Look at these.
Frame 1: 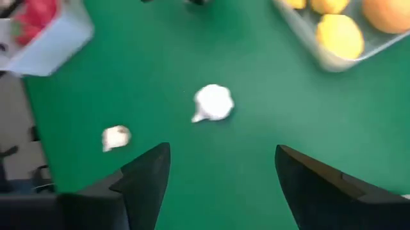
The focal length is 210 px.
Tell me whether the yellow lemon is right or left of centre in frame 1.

right

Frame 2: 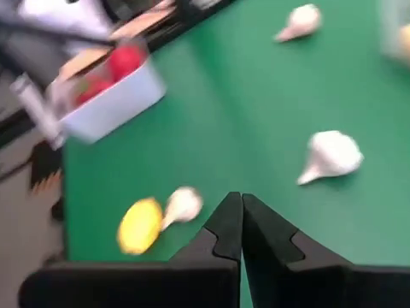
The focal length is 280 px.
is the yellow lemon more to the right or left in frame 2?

left

